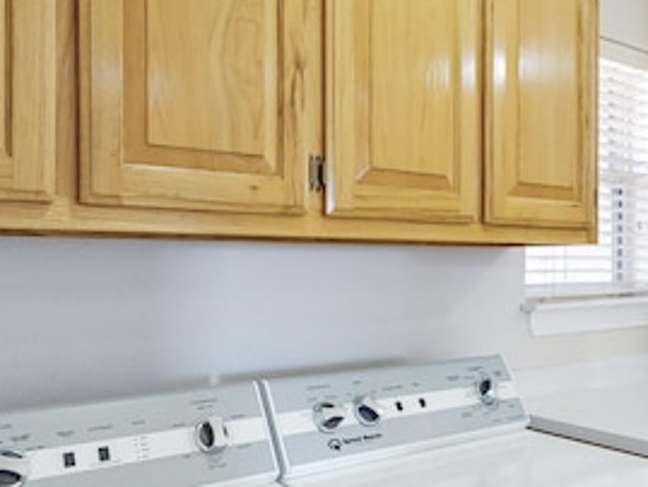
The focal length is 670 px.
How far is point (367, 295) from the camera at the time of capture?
5.71ft

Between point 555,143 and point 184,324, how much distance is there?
979 millimetres

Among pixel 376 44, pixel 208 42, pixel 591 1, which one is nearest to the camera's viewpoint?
pixel 208 42

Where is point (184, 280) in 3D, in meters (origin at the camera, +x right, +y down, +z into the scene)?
(-0.31, 0.08, 1.44)

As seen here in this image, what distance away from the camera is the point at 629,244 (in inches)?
104

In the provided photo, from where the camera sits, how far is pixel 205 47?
1118 mm

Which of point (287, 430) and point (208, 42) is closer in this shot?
point (208, 42)

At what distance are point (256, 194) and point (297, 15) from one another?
333 mm

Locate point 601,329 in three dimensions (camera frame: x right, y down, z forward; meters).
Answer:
(0.96, 0.30, 2.40)

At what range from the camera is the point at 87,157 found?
991mm

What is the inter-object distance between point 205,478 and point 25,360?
0.41 m

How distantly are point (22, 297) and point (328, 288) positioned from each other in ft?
2.35

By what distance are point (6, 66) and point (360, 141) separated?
2.10 feet

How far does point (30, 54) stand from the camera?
94 cm

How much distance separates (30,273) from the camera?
49.9 inches

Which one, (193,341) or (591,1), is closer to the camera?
(193,341)

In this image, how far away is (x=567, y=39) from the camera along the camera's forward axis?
66.7 inches

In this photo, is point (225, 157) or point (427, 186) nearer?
point (225, 157)

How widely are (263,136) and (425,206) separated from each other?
0.40m

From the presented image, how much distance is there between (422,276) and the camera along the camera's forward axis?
186 centimetres

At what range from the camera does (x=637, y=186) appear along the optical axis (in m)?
2.65

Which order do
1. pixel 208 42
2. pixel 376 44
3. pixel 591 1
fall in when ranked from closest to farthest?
pixel 208 42 < pixel 376 44 < pixel 591 1

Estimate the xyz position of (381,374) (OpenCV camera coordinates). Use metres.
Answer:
(0.13, 0.30, 1.53)
